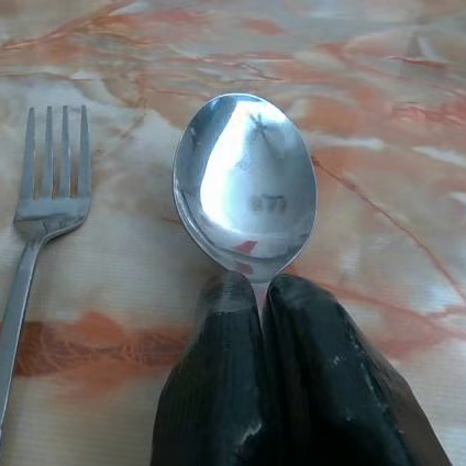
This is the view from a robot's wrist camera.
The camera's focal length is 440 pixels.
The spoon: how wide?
0.048 m
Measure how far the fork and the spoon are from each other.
0.064 m
